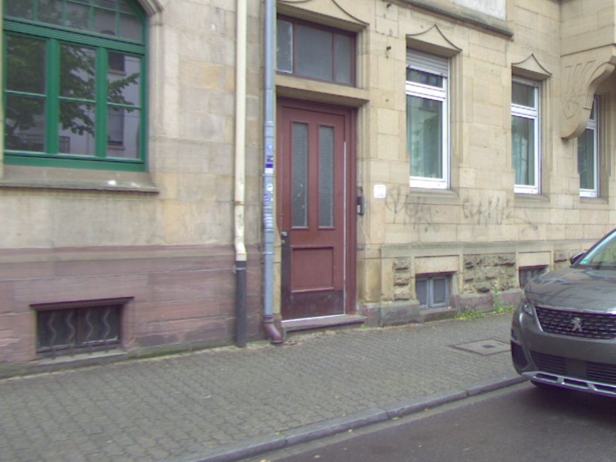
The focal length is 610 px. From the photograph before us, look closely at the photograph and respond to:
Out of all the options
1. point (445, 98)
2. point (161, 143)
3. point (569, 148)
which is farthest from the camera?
point (569, 148)

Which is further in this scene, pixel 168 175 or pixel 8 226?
pixel 168 175

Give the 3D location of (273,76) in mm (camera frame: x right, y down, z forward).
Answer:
(-392, -1767, 7329)

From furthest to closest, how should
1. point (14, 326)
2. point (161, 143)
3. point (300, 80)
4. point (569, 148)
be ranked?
point (569, 148) > point (300, 80) > point (161, 143) > point (14, 326)

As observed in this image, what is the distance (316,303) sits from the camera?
26.2ft

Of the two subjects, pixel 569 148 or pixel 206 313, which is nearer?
pixel 206 313

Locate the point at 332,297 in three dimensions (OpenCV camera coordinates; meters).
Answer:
(0.34, 0.84, 8.14)

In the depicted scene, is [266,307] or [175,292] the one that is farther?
[266,307]

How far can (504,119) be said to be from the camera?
9.73m

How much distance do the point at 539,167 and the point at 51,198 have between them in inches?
318

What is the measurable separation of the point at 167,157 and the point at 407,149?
350 cm

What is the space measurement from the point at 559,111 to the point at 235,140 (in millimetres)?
6513

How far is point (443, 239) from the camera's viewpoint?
8950 millimetres

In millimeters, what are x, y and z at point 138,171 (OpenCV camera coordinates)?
(-1778, -616, 6694)

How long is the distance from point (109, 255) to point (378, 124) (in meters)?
3.88

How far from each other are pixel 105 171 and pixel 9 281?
1358 millimetres

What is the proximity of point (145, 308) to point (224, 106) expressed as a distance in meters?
2.28

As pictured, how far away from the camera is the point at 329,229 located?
26.6ft

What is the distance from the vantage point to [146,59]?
671 centimetres

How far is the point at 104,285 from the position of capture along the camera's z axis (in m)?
6.25

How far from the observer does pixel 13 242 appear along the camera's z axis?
5.84m

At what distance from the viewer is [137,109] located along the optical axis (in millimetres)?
6702

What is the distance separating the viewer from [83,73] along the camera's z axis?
10.6 meters
